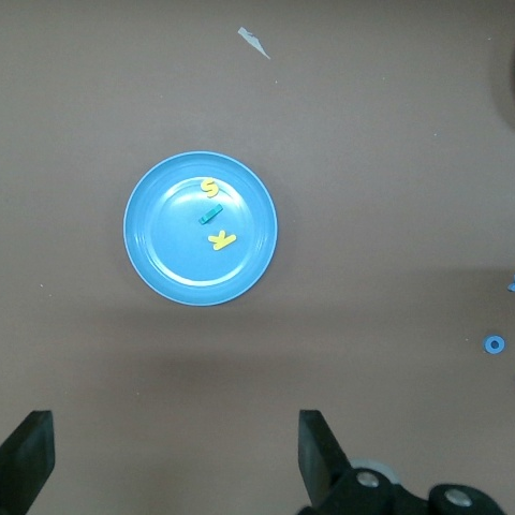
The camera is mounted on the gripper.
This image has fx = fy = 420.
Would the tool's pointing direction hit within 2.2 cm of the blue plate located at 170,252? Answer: no
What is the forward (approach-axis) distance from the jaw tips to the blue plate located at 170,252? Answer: 396 mm
